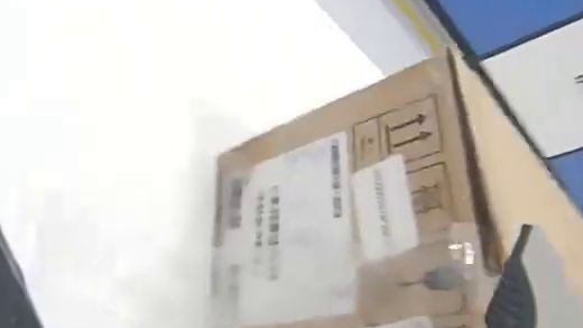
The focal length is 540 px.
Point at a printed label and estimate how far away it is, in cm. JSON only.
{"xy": [379, 191], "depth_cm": 26.0}
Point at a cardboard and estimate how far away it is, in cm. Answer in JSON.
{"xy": [473, 179], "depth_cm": 23.8}
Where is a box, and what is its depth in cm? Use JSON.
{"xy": [424, 137], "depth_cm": 25.2}
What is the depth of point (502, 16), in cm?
295.8
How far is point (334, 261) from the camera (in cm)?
26.6
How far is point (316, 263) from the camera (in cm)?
27.3
